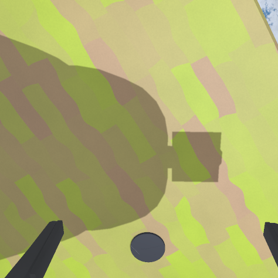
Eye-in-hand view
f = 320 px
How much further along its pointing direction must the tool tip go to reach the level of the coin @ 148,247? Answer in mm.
67 millimetres
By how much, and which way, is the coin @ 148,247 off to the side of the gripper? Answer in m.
left: 0.010 metres
